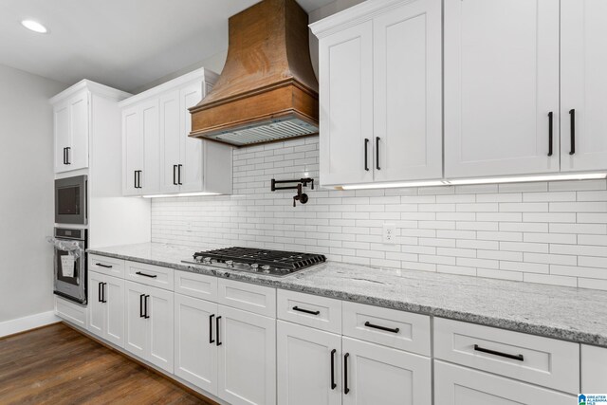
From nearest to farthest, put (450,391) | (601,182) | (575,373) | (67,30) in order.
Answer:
(575,373) < (450,391) < (601,182) < (67,30)

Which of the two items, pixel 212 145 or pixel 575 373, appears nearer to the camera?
pixel 575 373

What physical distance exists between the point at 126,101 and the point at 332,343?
3152mm

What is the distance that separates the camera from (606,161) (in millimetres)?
1207

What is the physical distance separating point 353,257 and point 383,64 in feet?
4.08

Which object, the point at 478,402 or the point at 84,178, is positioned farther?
the point at 84,178

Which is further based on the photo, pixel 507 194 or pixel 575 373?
pixel 507 194

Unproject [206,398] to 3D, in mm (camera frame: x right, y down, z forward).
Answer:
(-685, 1383, 2148)

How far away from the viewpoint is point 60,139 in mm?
3428

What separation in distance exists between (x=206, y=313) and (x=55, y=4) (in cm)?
251

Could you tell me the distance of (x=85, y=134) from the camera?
10.2 ft

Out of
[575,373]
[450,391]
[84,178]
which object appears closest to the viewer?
[575,373]

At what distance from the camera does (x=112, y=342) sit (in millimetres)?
2783

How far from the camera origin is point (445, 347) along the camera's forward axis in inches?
48.4

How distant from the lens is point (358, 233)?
7.00 ft

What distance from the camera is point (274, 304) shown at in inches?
67.2

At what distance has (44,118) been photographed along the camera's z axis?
3.50 m

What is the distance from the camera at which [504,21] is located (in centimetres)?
139

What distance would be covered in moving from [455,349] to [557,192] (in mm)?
994

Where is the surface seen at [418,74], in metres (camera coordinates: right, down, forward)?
(0.61, -0.67, 1.60)

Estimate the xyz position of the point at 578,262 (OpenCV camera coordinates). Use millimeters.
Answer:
(1353, 294, 1503)

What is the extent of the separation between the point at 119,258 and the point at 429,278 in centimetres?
248

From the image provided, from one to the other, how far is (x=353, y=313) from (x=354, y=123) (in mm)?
1058
